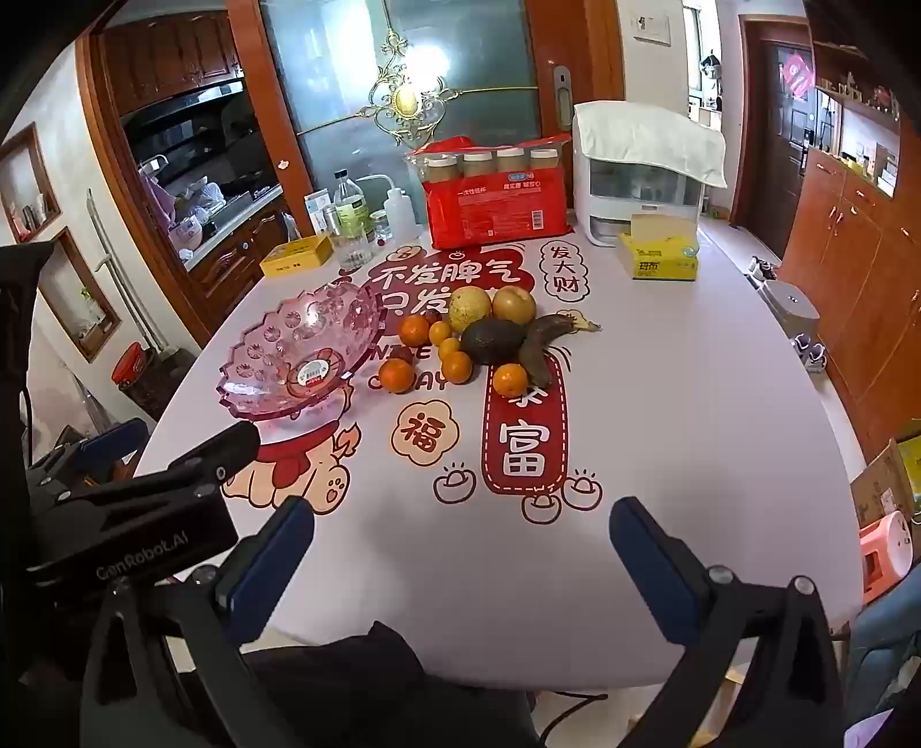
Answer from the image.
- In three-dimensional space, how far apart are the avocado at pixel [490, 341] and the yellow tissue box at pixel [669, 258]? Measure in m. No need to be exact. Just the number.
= 0.38
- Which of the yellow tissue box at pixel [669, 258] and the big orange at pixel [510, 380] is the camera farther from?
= yellow tissue box
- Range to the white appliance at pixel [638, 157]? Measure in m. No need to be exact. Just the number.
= 0.45
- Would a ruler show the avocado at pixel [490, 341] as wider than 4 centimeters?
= yes
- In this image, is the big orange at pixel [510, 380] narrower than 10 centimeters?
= yes
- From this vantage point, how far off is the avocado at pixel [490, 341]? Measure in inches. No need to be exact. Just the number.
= 17
